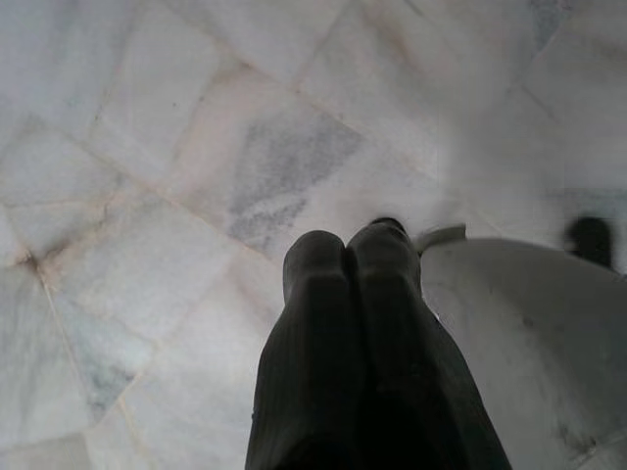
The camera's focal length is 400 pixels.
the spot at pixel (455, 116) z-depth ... 59cm
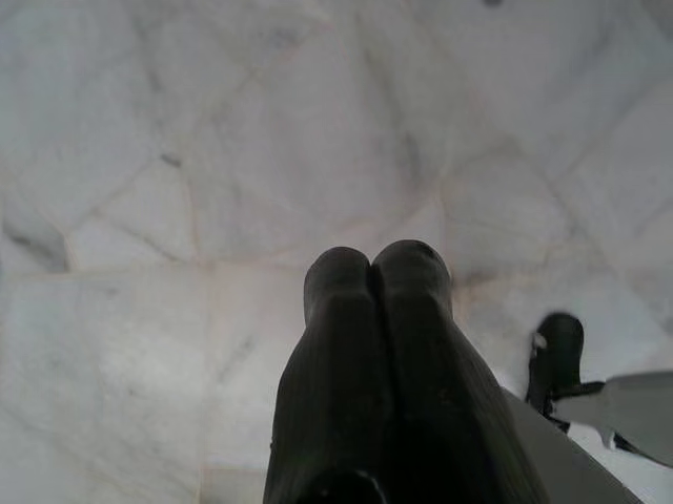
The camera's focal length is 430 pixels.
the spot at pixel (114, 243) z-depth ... 64cm
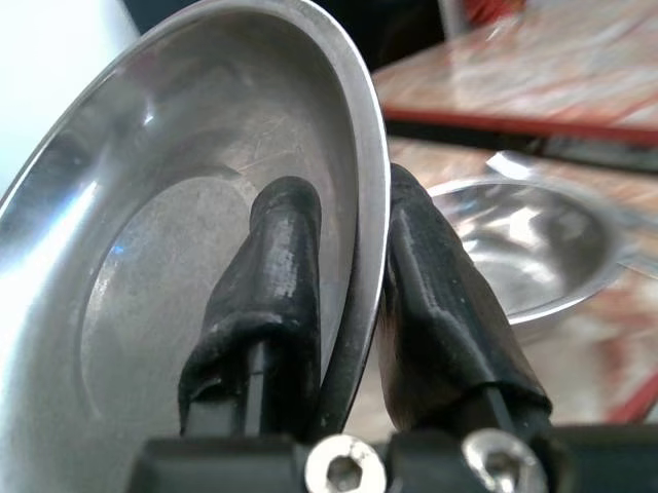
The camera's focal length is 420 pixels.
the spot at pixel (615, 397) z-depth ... 18cm
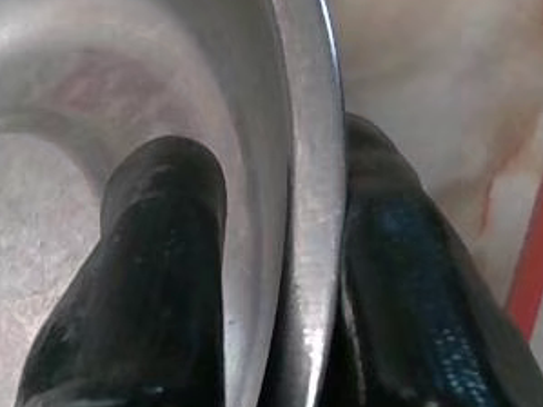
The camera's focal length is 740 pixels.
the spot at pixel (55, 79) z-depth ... 16cm
